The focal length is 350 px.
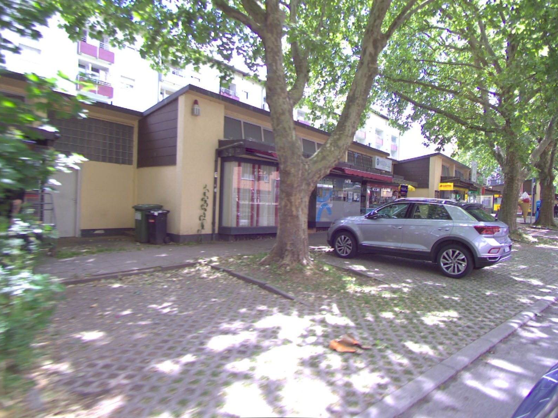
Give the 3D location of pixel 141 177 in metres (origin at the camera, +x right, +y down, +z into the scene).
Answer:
(-4.40, -0.96, 11.04)

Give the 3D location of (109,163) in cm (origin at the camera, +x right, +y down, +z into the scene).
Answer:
(-531, -138, 1077)

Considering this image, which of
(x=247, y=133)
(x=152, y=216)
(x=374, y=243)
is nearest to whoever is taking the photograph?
(x=374, y=243)

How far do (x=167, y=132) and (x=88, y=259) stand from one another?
4387 mm

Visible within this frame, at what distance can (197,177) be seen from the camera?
9960 millimetres

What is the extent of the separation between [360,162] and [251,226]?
943cm

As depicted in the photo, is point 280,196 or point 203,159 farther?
point 203,159

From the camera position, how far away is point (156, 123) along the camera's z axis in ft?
34.3

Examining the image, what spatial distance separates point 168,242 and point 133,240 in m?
1.17

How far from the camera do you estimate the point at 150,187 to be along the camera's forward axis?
10.7m

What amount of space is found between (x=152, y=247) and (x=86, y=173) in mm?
3479

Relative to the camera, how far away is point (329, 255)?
29.4ft

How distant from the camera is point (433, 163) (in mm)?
20984

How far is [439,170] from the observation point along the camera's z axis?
2138 centimetres

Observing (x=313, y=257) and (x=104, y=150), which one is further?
(x=104, y=150)

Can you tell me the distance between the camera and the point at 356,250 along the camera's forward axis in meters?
8.60

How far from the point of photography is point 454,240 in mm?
7274

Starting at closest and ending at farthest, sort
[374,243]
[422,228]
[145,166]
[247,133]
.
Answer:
[422,228] < [374,243] < [145,166] < [247,133]

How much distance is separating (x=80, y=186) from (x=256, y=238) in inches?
215

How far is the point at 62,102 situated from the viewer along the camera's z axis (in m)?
3.68

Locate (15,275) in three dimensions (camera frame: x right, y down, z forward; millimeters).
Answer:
(-4321, 1046, 5644)

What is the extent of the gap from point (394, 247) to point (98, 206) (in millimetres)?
8607
